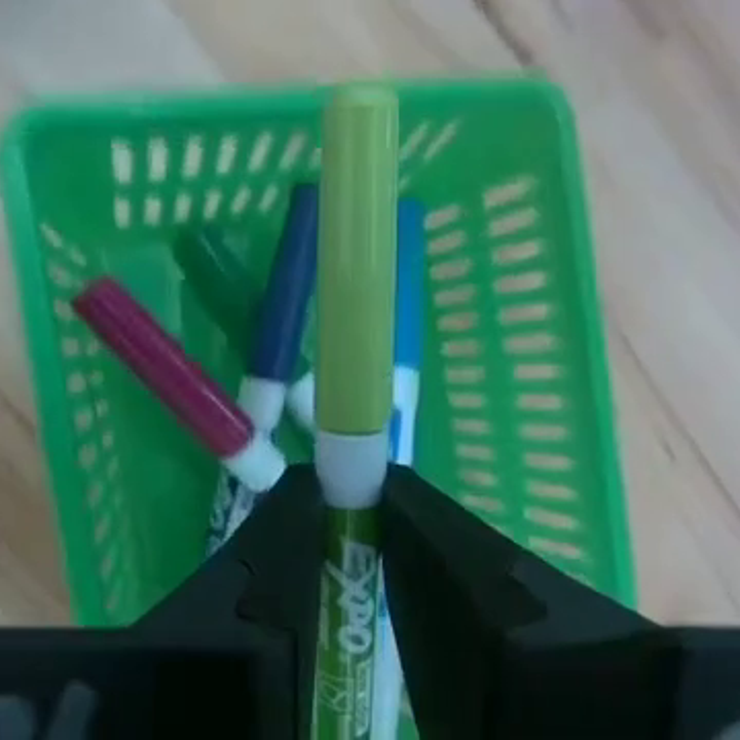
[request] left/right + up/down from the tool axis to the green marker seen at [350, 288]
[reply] 0.3cm to the left and 3.5cm up
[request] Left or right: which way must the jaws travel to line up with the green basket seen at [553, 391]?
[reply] right
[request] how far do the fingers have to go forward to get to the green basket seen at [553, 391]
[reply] approximately 4.5cm
